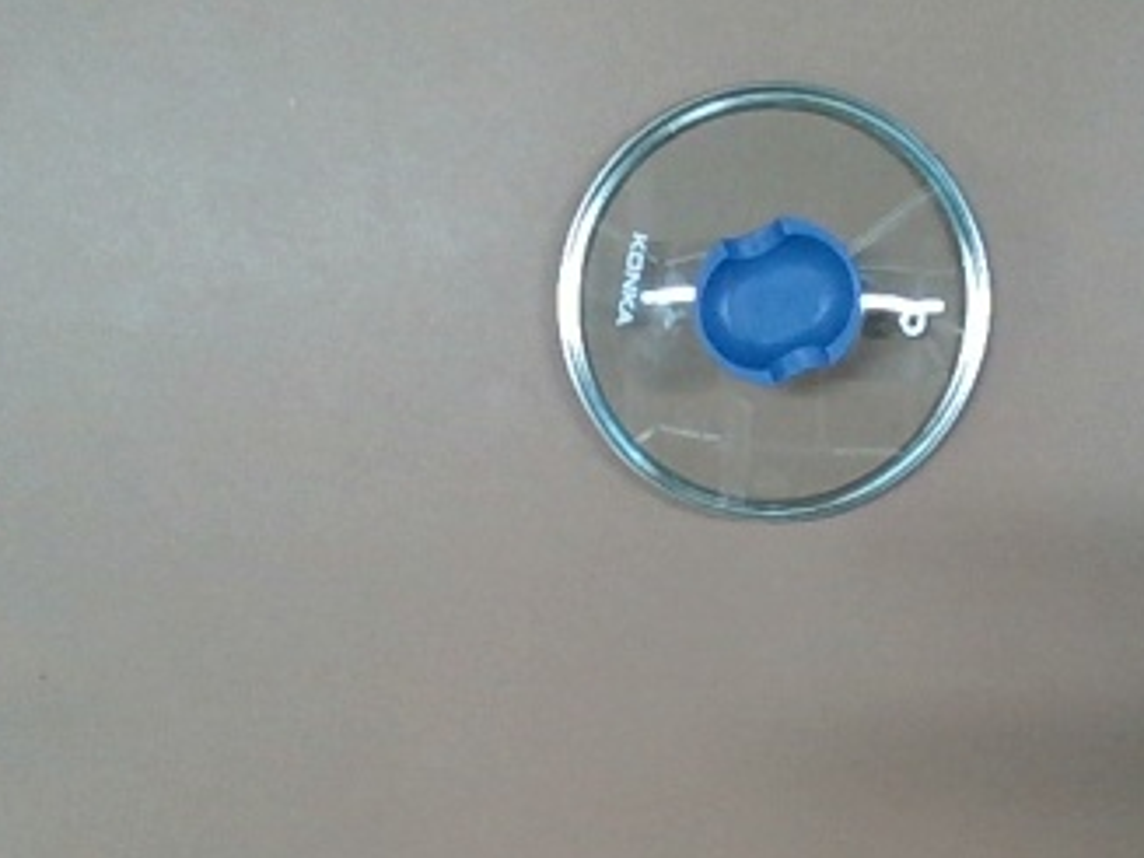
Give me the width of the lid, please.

Around 17.3cm across.

